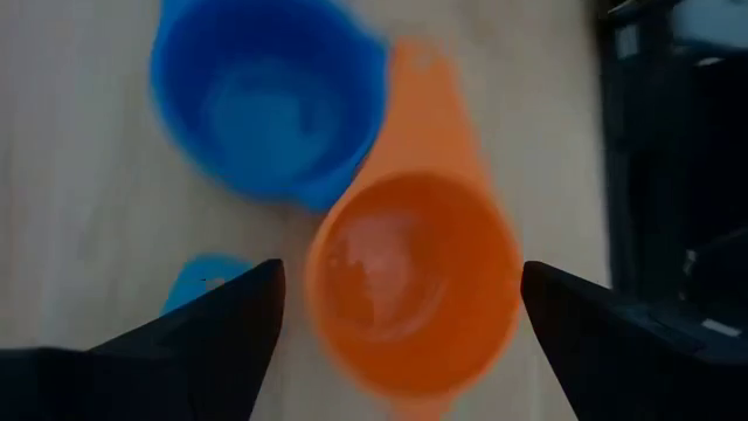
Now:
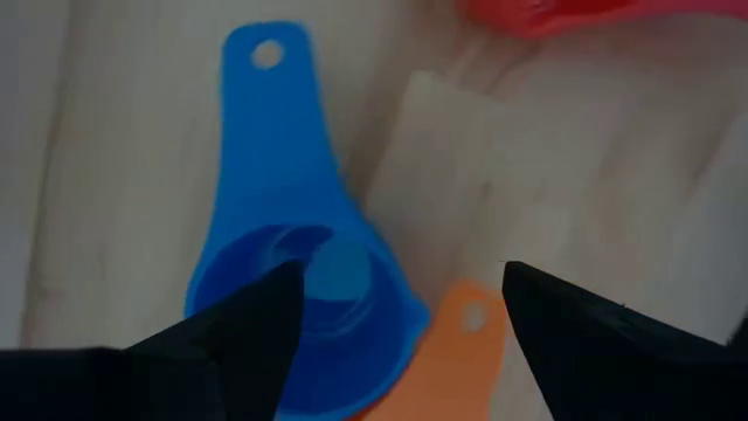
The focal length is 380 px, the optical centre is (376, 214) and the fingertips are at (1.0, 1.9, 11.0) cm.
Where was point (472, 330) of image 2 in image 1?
[425, 68]
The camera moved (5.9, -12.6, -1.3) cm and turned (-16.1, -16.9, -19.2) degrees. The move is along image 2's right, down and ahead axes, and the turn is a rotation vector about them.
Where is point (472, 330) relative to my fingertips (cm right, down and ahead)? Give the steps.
Match in image 1: (425, 68)
Lens distortion: small
Corrected for the turn = (425, 68) rotated by (16.1, 16.9, 19.2) degrees = (649, -44)
Shift in y = -44 - 330 = -374 px
Pixels from centre = -44 - 214 = -258 px
Depth = (focal length × move down - pixels from centre × move ahead) / shift = (380 × (-12.6) - (-258) × (-1.3)) / (-374) = (-4788 - 335.4) / (-374) = -5123.4 / (-374) = 13.7 cm
Right of the camera = (x - centre x) × depth / focal length = (472 - 376) × 13.7 / 380 = 3.5 cm
Down from the camera = (y - centre y) × depth / focal length = (330 - 214) × 13.7 / 380 = 4.2 cm
Offset = (right, down, depth) - fingertips = (3.5, 4.2, 13.7) - (1.0, 1.9, 11.0) = (2.5, 2.3, 2.7) cm
Between the fingers? no
